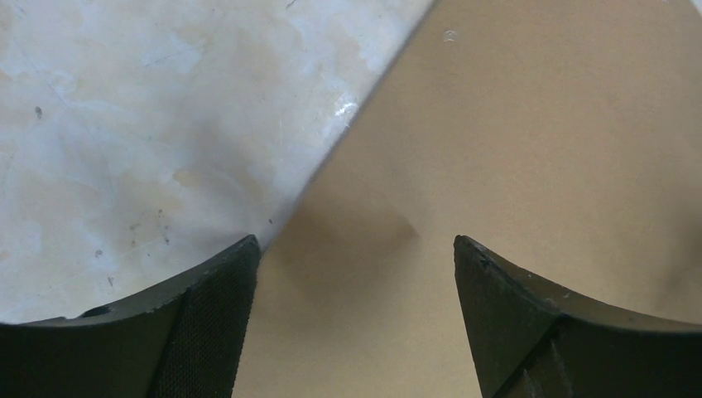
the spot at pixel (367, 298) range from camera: 17.1 cm
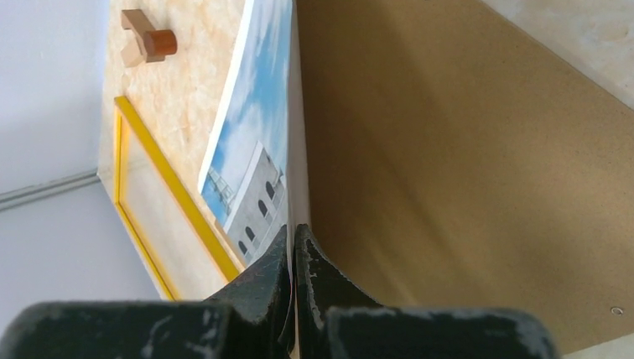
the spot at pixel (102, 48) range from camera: 62.6 cm
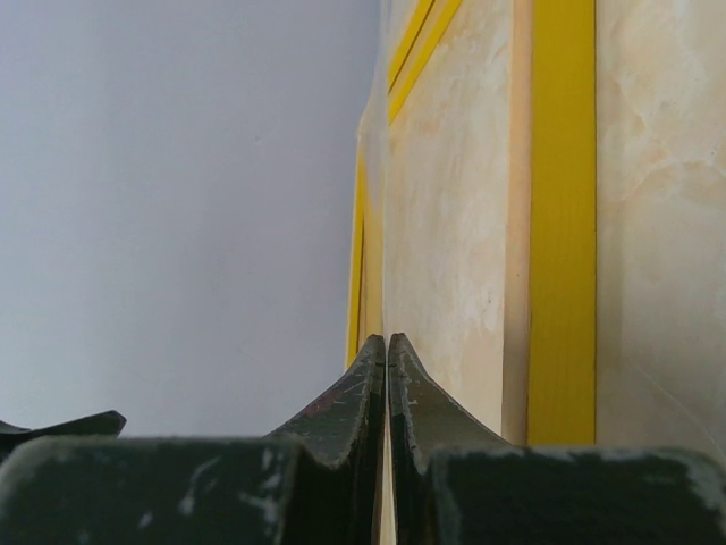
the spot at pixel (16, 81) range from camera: 49.0 cm
